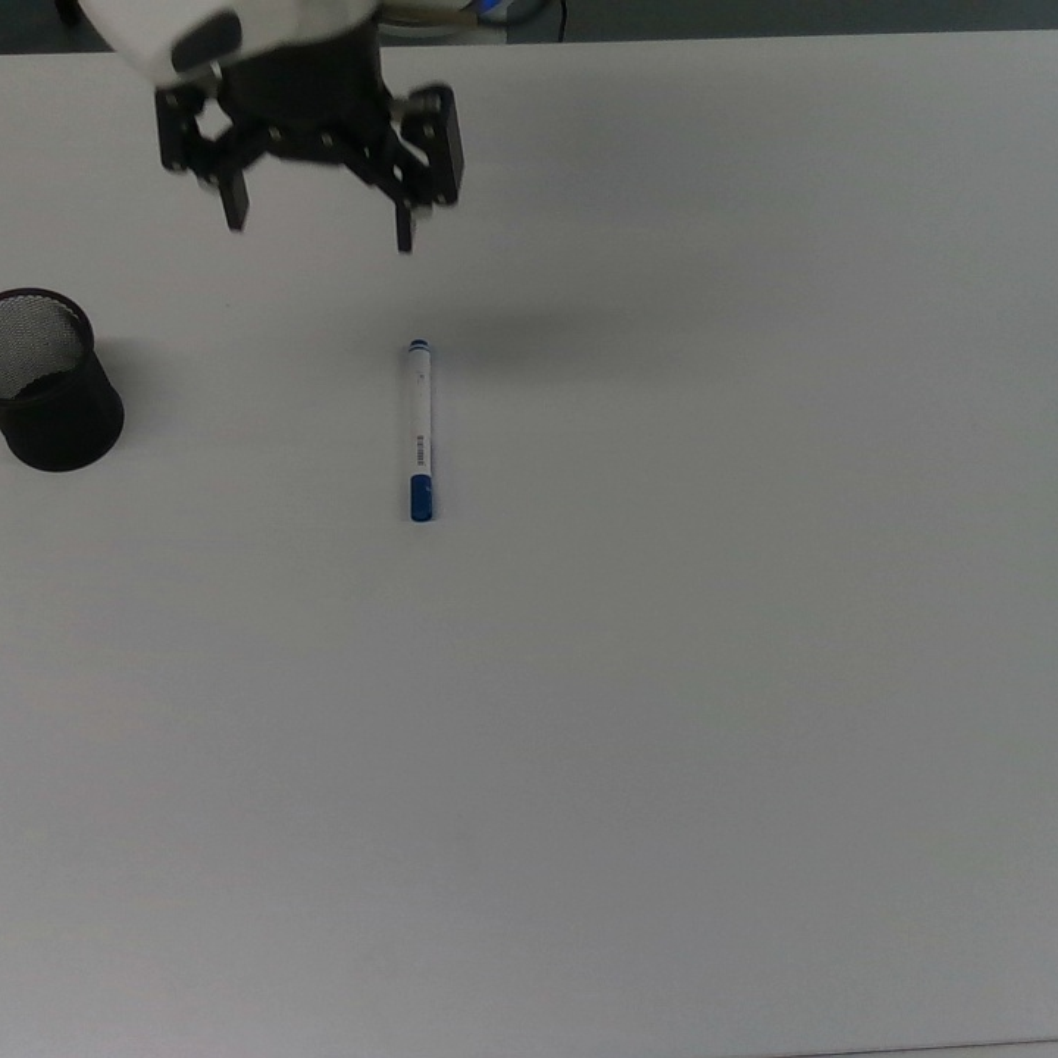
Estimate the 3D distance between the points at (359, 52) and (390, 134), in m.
0.080
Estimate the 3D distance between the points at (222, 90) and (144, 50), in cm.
11.2
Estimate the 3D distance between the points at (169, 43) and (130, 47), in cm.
1.5
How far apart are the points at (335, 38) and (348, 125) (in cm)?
6.9
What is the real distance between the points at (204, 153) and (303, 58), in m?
0.126
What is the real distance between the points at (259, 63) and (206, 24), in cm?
5.0
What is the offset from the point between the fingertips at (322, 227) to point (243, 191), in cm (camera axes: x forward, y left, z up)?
-0.9, 4.1, 1.7
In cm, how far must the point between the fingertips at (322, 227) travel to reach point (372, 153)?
6.8
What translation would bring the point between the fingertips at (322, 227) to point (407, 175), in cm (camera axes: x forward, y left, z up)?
-4.4, -5.1, 1.6
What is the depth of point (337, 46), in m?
0.567
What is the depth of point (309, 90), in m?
0.581
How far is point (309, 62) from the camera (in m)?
0.568
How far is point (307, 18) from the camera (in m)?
0.538
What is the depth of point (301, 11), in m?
0.535
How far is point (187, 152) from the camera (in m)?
0.660
